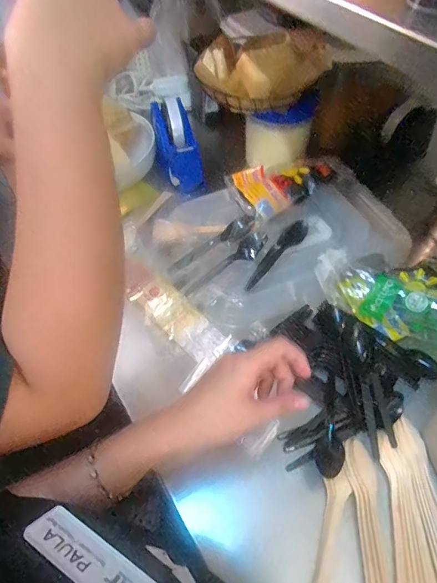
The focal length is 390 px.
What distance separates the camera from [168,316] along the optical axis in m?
0.512

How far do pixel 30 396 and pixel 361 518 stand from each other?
332mm

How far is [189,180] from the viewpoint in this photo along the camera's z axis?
0.670 m

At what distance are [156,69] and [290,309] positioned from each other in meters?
0.594

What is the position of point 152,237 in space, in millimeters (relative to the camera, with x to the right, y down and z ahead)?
(-101, -81, 598)

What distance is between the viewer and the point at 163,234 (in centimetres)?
59.5

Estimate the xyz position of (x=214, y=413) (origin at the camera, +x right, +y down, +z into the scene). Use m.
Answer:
(-0.003, 0.100, 0.323)

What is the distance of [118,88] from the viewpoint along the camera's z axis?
2.732 feet

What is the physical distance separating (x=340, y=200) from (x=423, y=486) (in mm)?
406

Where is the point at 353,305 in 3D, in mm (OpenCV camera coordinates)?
(176, 18, 514)

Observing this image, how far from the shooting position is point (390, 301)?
20.00 inches

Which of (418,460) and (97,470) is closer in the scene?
(97,470)

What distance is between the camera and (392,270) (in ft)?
1.801

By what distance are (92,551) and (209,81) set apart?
56.3cm

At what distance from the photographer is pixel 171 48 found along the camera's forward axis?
77.9 cm

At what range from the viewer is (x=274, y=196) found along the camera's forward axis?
0.613 metres

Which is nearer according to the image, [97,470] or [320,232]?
[97,470]

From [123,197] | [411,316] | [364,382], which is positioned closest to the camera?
[364,382]

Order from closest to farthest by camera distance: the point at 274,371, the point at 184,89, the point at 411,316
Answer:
the point at 274,371, the point at 411,316, the point at 184,89

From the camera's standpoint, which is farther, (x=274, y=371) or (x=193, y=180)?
(x=193, y=180)

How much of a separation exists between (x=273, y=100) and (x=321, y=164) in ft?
0.415

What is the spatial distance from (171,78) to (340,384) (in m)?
0.687

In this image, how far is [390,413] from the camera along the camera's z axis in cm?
42.9
